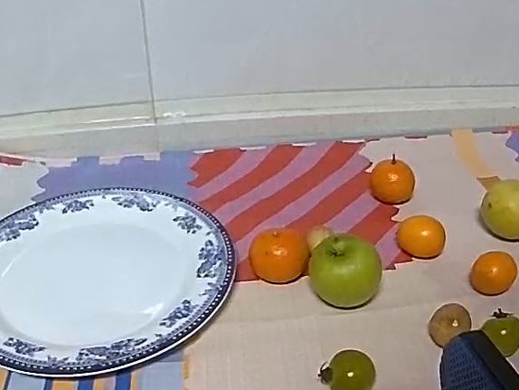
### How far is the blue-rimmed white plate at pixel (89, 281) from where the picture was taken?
Around 0.406m.

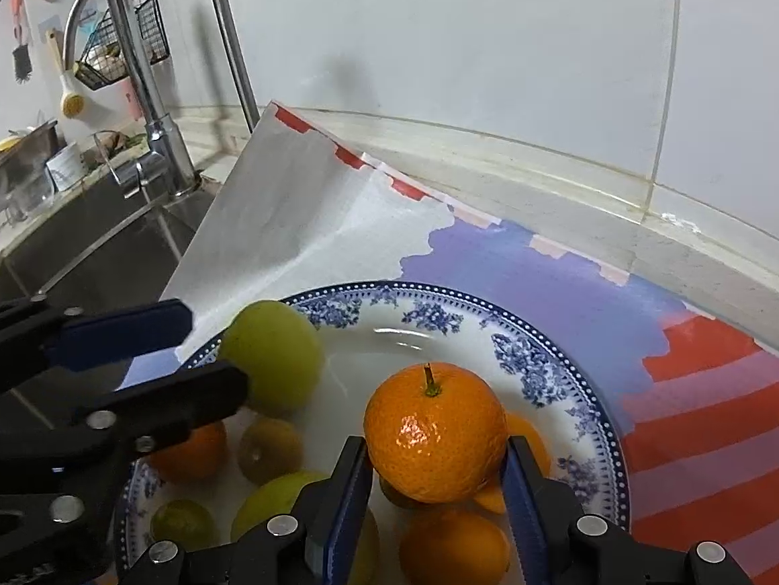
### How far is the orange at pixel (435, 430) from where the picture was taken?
Around 0.100m.

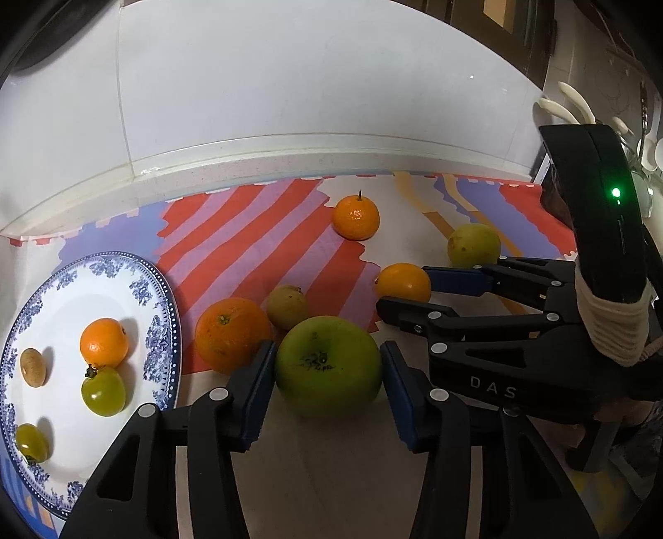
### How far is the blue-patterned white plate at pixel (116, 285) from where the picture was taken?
Around 0.148m.

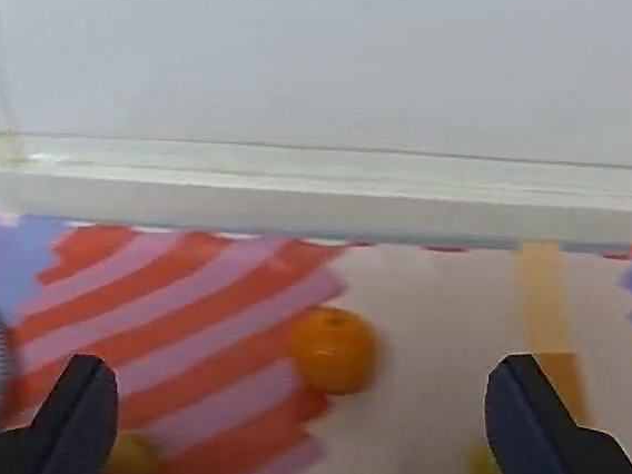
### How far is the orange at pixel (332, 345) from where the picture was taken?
Around 0.300m.

